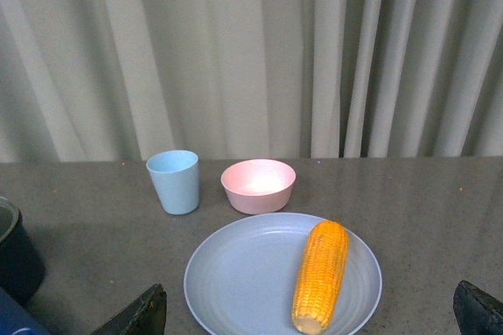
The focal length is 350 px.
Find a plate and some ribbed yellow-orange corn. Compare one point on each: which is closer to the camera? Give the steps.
Plate: pixel (241, 271), depth: about 43.6 cm
Ribbed yellow-orange corn: pixel (325, 253), depth: about 39.5 cm
Depths: 39.5 < 43.6
Closer: ribbed yellow-orange corn
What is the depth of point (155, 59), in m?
0.60
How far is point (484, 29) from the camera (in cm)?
58.1
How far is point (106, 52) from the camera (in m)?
0.62
